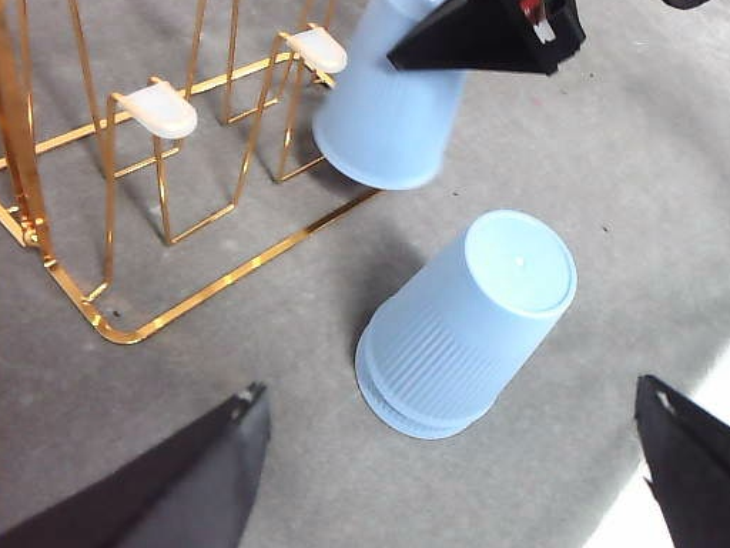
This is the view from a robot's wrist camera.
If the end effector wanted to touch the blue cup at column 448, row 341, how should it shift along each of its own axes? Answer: Left: 0.1 inches, then down: 3.0 inches, then forward: 6.3 inches
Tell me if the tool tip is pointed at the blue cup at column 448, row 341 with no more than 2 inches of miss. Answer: No
